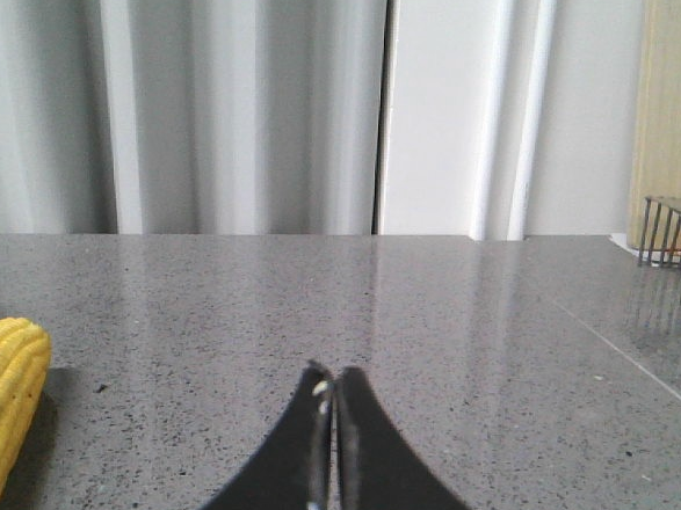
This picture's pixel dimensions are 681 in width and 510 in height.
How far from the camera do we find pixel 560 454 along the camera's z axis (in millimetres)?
301

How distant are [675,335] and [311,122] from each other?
44.6cm

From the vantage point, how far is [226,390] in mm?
346

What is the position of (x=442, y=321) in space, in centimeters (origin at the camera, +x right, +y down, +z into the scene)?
(8.3, 5.4, 46.4)

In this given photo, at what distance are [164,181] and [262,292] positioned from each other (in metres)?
0.25

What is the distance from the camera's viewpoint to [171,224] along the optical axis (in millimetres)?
698

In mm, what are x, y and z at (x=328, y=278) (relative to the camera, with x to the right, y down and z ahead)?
(-11, 23, 549)

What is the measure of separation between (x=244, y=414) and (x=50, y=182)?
17.68 inches

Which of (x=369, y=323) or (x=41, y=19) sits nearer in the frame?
(x=369, y=323)

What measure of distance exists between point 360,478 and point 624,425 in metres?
0.31

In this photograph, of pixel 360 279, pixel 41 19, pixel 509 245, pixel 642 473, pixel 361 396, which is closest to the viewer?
pixel 361 396

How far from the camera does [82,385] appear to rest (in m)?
0.34

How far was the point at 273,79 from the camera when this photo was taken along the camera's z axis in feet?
2.16

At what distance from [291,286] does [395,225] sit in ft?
0.79

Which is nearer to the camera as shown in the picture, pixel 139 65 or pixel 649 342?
pixel 649 342

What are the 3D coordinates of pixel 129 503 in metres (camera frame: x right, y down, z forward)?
(-0.093, 0.109, 0.252)

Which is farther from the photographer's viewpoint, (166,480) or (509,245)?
(509,245)

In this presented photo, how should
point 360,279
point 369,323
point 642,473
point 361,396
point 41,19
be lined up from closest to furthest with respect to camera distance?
point 361,396 → point 642,473 → point 369,323 → point 360,279 → point 41,19

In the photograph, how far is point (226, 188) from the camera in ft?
2.28

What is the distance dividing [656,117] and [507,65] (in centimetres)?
19.0

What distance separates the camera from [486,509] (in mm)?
259

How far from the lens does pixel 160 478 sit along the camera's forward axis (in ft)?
0.88

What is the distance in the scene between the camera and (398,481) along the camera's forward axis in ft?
0.24
